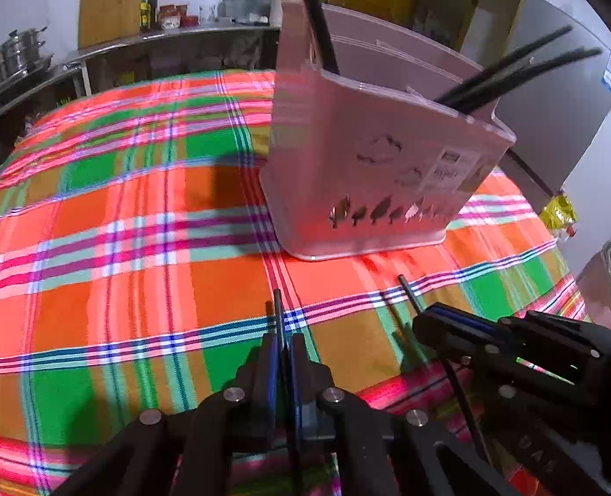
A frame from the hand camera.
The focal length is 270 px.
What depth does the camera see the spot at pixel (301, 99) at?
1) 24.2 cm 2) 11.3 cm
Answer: 2)
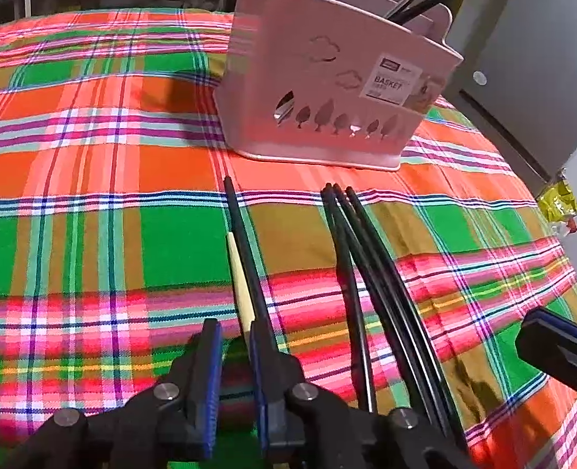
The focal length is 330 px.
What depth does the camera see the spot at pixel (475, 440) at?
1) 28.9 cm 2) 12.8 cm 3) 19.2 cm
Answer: 2)
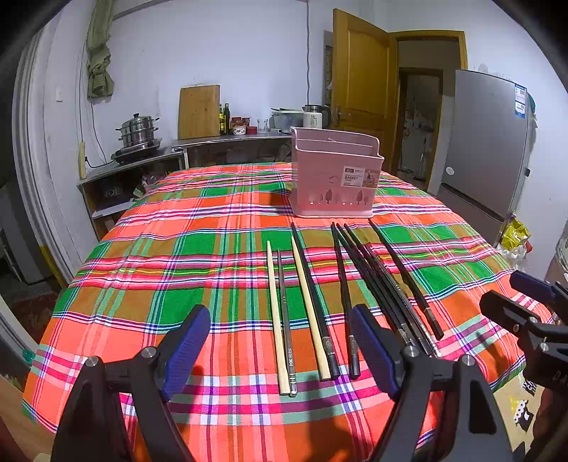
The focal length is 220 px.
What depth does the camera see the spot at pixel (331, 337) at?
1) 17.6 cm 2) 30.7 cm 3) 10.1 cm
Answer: 1)
